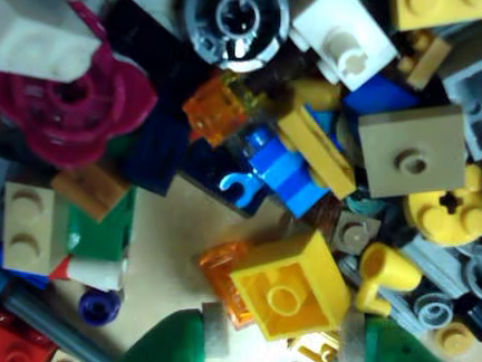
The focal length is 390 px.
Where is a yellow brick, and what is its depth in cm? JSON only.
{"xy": [287, 286], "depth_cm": 8.2}
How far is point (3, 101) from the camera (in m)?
0.062
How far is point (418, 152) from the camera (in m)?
0.071
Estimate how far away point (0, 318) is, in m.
0.084
